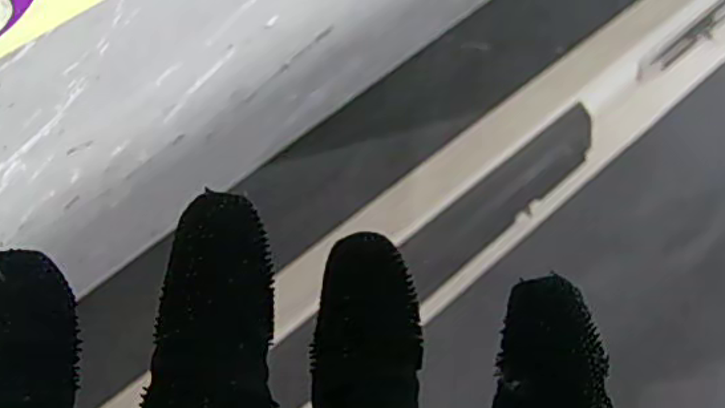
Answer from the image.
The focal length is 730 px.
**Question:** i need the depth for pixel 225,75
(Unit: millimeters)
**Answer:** about 353 mm

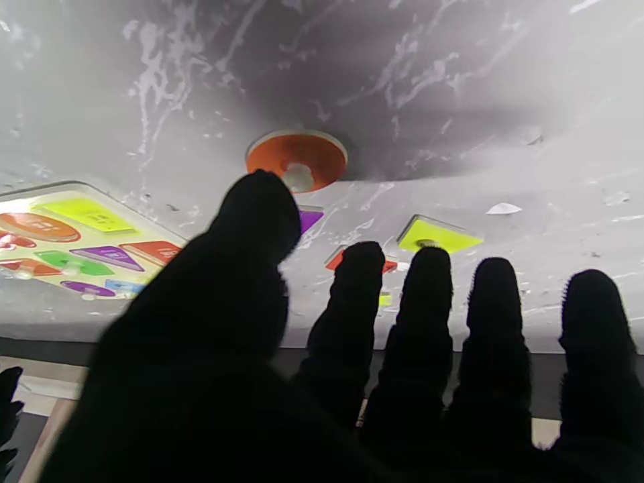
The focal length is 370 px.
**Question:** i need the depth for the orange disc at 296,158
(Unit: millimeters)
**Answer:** about 166 mm

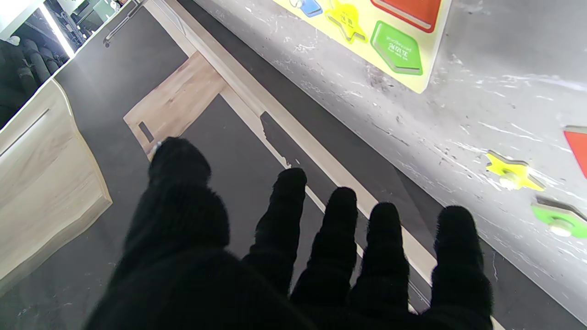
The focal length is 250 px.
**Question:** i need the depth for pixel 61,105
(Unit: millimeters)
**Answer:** about 691 mm

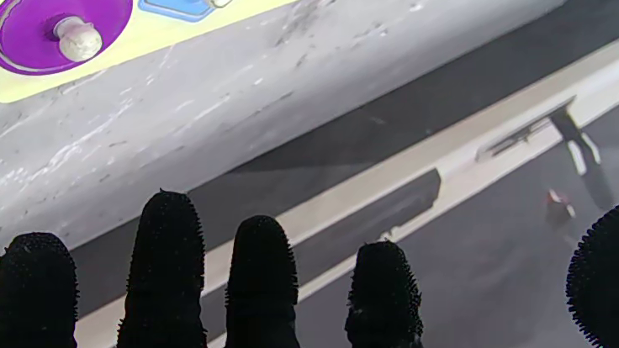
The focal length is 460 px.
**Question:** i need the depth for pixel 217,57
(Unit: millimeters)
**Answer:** about 250 mm

